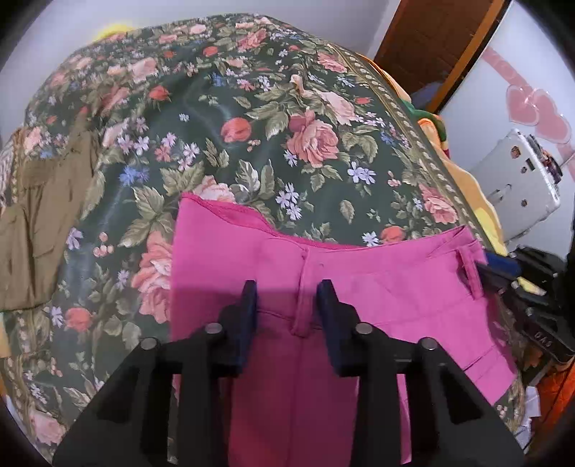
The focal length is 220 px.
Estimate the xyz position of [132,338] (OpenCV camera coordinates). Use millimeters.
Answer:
(-90, 62, 92)

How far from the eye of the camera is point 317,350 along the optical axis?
9.8 cm

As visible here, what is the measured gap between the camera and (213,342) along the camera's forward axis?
6.9cm

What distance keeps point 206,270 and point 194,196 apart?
44mm

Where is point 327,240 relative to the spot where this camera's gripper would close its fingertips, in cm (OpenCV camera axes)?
(2.9, -2.8, 3.3)

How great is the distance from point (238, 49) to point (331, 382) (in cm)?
43.5

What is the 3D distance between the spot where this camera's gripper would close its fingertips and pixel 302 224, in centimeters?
5.3

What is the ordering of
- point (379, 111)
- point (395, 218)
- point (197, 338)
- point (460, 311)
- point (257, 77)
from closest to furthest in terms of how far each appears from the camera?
point (197, 338), point (460, 311), point (395, 218), point (257, 77), point (379, 111)

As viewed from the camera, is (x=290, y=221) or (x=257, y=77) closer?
(x=290, y=221)

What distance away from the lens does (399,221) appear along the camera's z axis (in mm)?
177

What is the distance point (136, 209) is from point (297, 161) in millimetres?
132

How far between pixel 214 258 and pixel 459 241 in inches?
7.20

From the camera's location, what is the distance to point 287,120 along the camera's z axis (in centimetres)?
17.9

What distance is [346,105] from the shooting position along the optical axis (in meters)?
0.228

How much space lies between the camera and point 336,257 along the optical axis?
13.0 centimetres

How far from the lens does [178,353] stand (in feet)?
0.199

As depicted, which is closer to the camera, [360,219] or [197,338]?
[197,338]

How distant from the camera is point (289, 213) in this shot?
16.6 centimetres

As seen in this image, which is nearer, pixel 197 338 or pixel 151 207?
pixel 197 338

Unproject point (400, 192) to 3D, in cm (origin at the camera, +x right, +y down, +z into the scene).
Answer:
(10.7, -3.7, 19.1)

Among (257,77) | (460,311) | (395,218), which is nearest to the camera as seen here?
(460,311)

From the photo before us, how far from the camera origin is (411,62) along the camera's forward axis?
4.111 ft

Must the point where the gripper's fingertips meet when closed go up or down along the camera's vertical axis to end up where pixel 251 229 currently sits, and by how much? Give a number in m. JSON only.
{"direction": "up", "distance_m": 0.036}

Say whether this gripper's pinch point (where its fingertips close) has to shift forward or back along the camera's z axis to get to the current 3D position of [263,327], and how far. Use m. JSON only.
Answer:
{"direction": "back", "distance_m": 0.031}

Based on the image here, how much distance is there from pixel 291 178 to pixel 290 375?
0.139 metres

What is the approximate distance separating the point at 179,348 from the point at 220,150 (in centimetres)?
14.5

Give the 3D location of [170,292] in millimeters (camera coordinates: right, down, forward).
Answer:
(-61, 31, 98)
